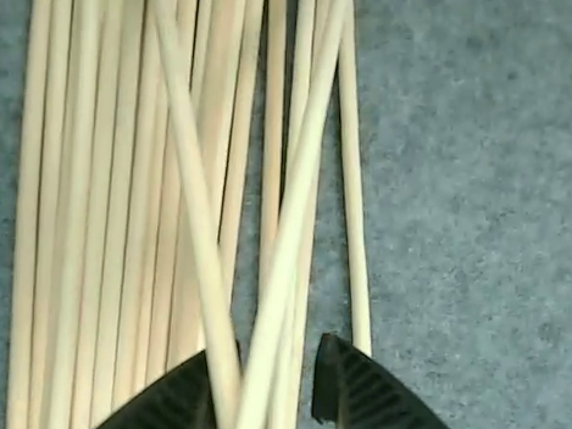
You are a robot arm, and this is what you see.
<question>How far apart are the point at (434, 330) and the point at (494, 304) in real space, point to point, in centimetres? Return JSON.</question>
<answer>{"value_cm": 2.5}</answer>
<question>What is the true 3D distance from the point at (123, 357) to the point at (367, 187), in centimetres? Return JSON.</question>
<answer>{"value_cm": 10.0}</answer>
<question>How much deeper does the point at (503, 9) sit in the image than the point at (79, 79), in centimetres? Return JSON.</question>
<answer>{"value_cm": 3.7}</answer>
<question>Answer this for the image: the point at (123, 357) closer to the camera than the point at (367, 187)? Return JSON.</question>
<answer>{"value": true}</answer>
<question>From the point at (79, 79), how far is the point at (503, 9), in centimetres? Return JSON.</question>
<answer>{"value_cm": 15.7}</answer>
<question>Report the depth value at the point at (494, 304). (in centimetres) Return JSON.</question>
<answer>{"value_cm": 19.6}</answer>
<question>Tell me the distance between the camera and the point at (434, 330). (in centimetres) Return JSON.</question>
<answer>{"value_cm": 19.1}</answer>
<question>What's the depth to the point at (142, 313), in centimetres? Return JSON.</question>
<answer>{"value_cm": 17.3}</answer>
